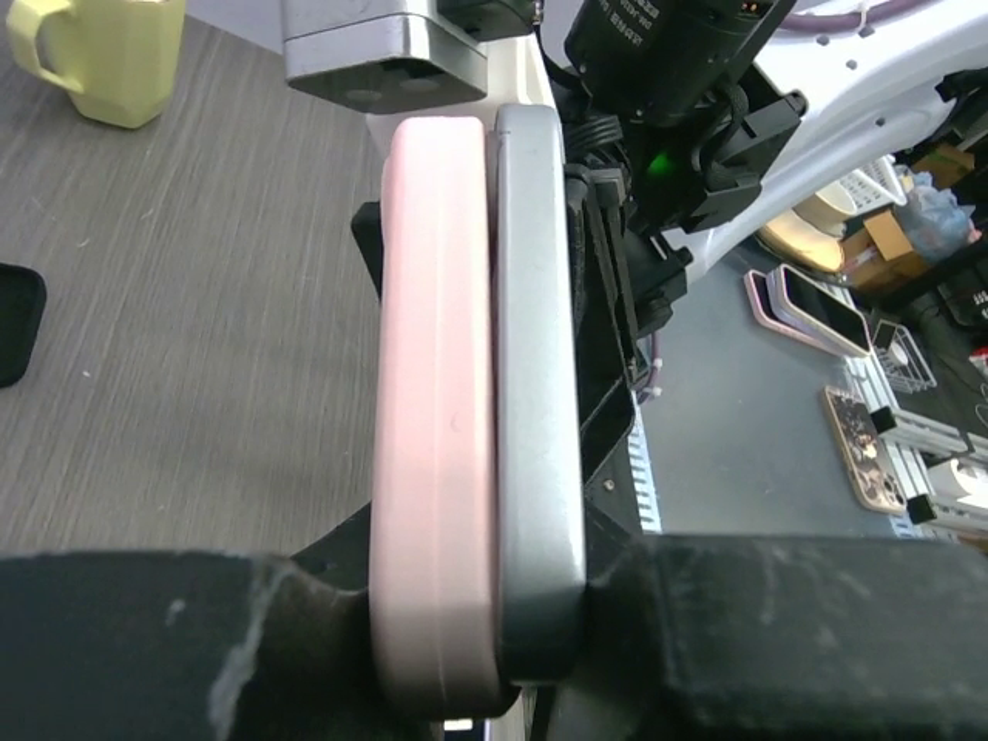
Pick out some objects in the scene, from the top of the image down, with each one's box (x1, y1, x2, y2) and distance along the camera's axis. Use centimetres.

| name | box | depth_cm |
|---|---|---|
| yellow mug | [6, 0, 185, 128] | 38.6 |
| plastic bag | [895, 173, 980, 264] | 266.5 |
| cardboard box | [841, 211, 929, 293] | 281.2 |
| white smartphone | [767, 266, 872, 357] | 73.3 |
| white plastic basket | [872, 320, 937, 394] | 273.3 |

